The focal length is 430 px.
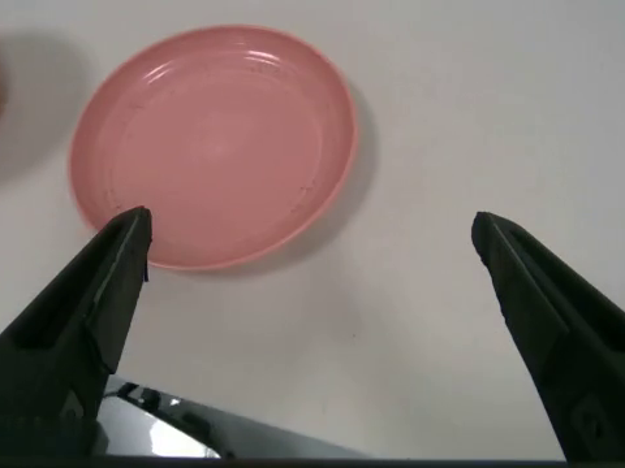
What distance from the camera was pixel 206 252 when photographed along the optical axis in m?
0.25

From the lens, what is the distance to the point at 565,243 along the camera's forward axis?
249 millimetres

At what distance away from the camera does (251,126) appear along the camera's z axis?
0.29 m

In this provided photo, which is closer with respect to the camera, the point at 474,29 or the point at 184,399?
the point at 184,399

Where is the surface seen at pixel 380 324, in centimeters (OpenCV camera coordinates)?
(3.6, 4.8, 23.0)

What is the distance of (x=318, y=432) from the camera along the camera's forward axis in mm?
210

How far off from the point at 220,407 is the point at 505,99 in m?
0.26

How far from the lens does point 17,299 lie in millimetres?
237

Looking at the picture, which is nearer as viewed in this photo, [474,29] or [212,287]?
[212,287]

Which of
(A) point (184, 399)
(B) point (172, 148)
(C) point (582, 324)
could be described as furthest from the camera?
(B) point (172, 148)

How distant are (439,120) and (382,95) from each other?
4.3 cm

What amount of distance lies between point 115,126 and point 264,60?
0.376 ft

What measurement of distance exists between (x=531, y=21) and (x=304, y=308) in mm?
276

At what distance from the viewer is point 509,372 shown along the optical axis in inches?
8.67

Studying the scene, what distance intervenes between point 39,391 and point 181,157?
0.759 ft

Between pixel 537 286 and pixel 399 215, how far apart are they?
161 mm

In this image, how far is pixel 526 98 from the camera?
29.4 centimetres

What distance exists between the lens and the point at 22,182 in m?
0.27

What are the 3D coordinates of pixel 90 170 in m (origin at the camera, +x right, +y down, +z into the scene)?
(-0.143, -0.041, 0.264)

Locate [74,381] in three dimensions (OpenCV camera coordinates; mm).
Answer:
(-44, 27, 75)

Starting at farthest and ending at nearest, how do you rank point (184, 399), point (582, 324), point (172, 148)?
1. point (172, 148)
2. point (184, 399)
3. point (582, 324)

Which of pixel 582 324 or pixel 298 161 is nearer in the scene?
pixel 582 324

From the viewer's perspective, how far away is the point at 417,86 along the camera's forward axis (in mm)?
301
